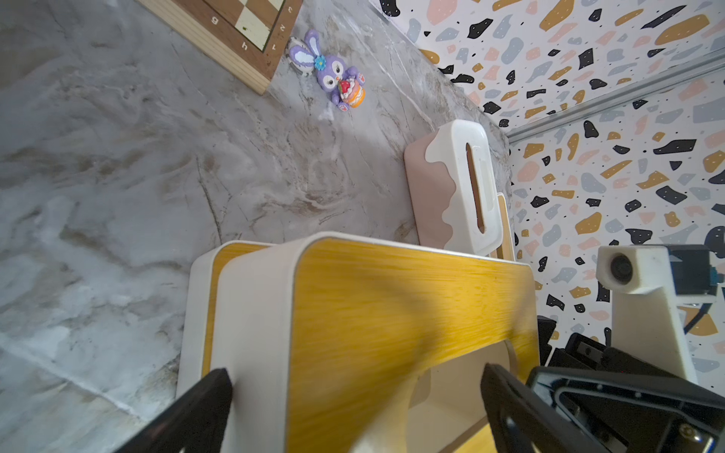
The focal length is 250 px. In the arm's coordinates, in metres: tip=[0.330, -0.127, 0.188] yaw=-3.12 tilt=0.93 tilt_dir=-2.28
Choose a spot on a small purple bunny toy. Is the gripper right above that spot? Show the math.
Small purple bunny toy: pixel (341, 80)
Where the gripper would land: (358, 379)
Gap right in the image ≈ 0.097 m (measured parallel to the ground, though from here the point appears left of the landing spot)
Gap up in the image ≈ 0.254 m
Image right, in the arm's axes = (cos(yaw), sin(yaw)) = (cos(-3.12), sin(-3.12)) = (-1.000, -0.022)
Image up, in the arm's axes = (-sin(yaw), cos(yaw)) = (0.022, -1.000)
Move = gap right · image right + gap up · image up = 0.097 · (-1.000, -0.022) + 0.254 · (0.022, -1.000) = (-0.091, -0.256) m
New position = tip + move = (0.330, -0.127) + (-0.091, -0.256) = (0.239, -0.383) m
Distance to move = √((-0.091)² + (-0.256)²) = 0.272 m
Lined up (within 0.02 m)? 0.272 ≥ 0.02, so no
